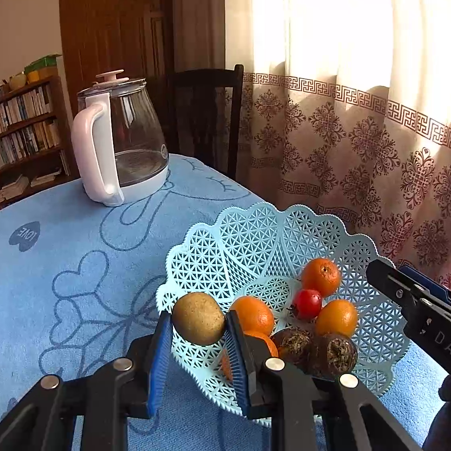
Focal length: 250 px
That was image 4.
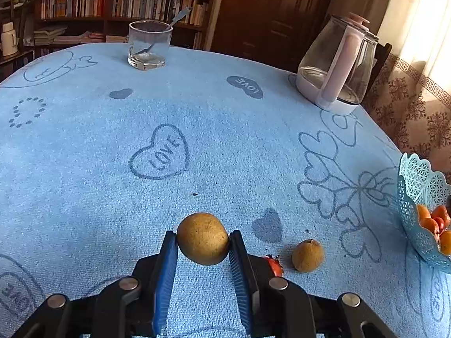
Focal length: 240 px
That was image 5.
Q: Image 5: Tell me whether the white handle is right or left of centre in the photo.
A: right
